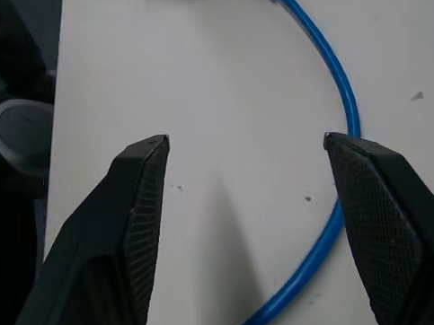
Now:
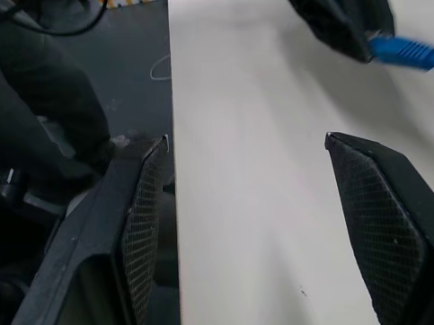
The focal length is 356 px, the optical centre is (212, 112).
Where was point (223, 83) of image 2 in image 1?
out of view
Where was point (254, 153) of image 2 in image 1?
[148, 48]
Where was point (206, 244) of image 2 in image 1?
[83, 149]
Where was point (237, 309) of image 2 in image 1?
hidden
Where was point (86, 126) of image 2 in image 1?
[15, 55]
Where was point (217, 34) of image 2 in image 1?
out of view
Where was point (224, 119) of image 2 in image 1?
[118, 14]
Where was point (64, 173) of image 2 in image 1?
out of view
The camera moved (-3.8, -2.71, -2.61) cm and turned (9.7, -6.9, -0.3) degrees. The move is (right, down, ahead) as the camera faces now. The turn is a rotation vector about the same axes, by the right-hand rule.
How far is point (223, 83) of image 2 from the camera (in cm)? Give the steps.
Match in image 1: out of view, so can't triangulate
Depth by eye ~ 27.6 cm
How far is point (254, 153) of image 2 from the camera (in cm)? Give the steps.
Match in image 1: (148, 48)
Lens distortion: small
Without the rotation = (148, 48) rotated by (-9.7, 6.9, 0.3) degrees = (192, 109)
Shift in x = 192 - 254 = -62 px
Pixels from centre = 192 - 212 = -20 px
Depth = (focal length * move right - pixels from centre * move ahead) / shift = (356 * (-3.8) - (-20) * (-2.61)) / (-62) = (-1352.8 - 52.2) / (-62) = -1405 / (-62) = 22.7 cm
